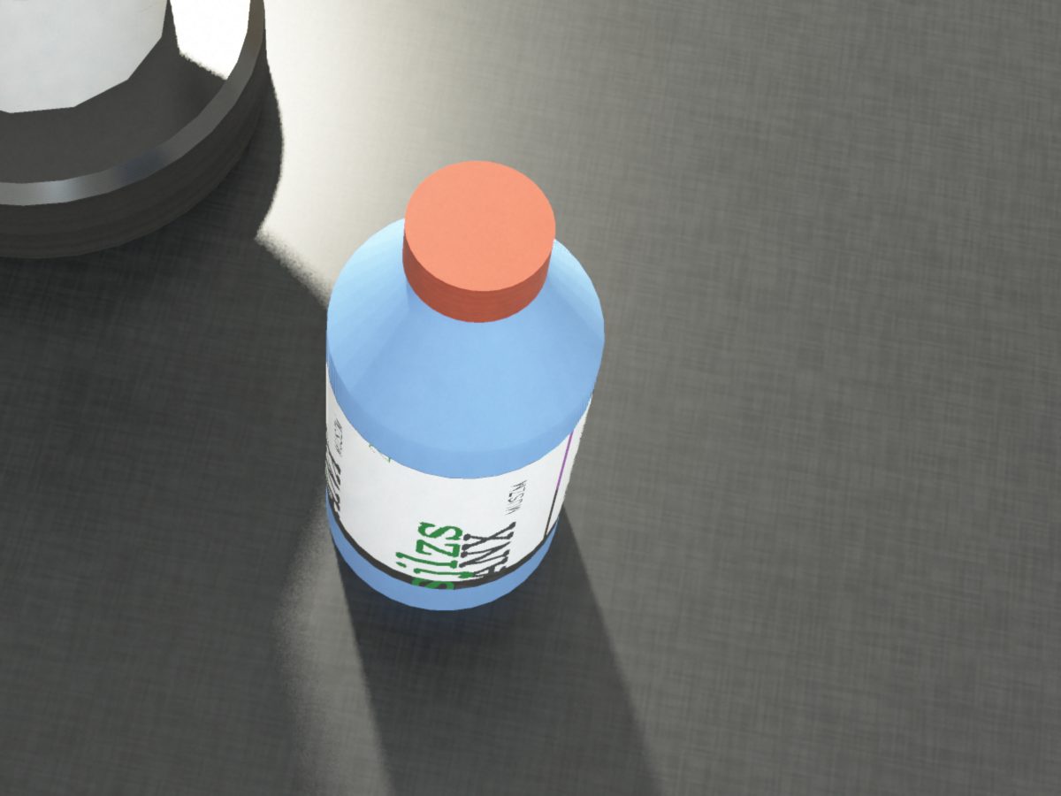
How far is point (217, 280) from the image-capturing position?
0.540 metres

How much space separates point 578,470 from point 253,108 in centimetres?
13.5

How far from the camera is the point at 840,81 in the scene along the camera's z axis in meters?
0.589

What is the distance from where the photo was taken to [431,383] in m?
0.410

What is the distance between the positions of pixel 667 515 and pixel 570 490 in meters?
0.026

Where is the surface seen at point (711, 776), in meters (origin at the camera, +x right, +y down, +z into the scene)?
(0.045, 0.093, 0.491)

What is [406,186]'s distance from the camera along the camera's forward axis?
559 millimetres

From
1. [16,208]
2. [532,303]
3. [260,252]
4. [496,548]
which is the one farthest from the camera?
[260,252]

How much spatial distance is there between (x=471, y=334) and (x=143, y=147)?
152 millimetres

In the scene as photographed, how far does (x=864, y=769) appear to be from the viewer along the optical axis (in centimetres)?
49.6

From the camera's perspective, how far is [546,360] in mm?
415

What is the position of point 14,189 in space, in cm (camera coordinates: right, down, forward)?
(-13.2, -5.3, 50.8)

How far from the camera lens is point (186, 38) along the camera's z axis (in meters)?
0.532

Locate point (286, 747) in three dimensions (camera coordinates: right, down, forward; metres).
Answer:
(-0.060, 0.085, 0.484)

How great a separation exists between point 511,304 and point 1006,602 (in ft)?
0.629

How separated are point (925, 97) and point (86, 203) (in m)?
0.246

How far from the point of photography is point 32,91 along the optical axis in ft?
1.672

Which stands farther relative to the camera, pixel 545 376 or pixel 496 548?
pixel 496 548

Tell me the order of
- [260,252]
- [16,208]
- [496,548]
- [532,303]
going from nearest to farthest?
[532,303] < [496,548] < [16,208] < [260,252]

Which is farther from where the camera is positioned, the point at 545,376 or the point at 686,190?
the point at 686,190

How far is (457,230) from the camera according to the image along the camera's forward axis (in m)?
0.393
